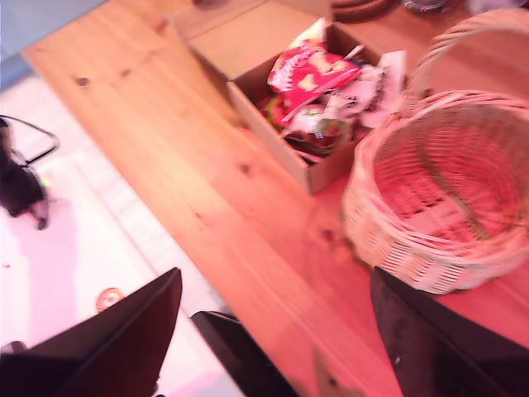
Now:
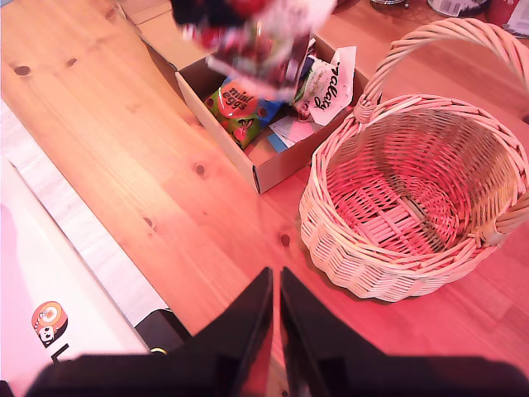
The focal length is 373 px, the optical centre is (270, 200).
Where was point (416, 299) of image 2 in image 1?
[463, 293]
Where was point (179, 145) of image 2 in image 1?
[226, 147]
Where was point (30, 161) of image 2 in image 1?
[91, 162]
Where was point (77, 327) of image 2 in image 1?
hidden
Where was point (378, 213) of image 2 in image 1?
[424, 209]
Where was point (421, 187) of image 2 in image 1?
[467, 183]
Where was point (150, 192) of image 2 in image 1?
[199, 190]
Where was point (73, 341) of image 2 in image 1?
hidden
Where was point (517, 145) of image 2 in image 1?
out of view
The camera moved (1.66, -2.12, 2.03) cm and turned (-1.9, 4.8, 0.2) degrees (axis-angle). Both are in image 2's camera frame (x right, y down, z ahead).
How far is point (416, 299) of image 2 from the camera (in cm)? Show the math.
Same point in image 1: (463, 293)
Lens distortion: small
Corrected for the turn = (463, 293) rotated by (1.9, -4.8, -0.2) degrees = (424, 276)
Disparity in y = 276 - 299 = -23 px
Pixels from centre = 276 - 200 = 76 px
Depth = (focal length * move down - pixels from centre * move ahead) / disparity = (373 * (-2.12) - 76 * 2.03) / (-23) = (-790.76 - 154.28) / (-23) = -945.04 / (-23) = 41.1 cm
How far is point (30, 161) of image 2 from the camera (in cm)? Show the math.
Same point in image 1: (91, 162)
Lens distortion: small
Corrected for the turn = (91, 162) rotated by (1.9, -4.8, -0.2) degrees = (50, 148)
Disparity in x = 50 - 30 = 20 px
Pixels from centre = 50 - 270 = -220 px
Depth = (focal length * move right - pixels from centre * move ahead) / disparity = (373 * 1.66 - (-220) * 2.03) / 20 = (619.18 - (-446.6)) / 20 = 1065.78 / 20 = 53.3 cm
